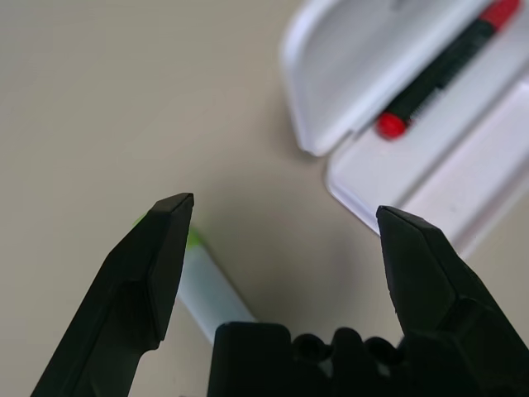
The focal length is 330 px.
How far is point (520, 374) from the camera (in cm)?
6.4
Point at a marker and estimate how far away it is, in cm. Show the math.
Pixel: (426, 88)
Edge pixels: (439, 56), (457, 74)
Size in pixels = √((457 − 439)² + (74 − 56)²) = 25 px
True size ≈ 1.5 cm
Depth = focal length × true size / size in pixels = 330 × 1.5 / 25 = 19.8 cm
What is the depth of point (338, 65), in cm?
14.8
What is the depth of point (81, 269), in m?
0.201
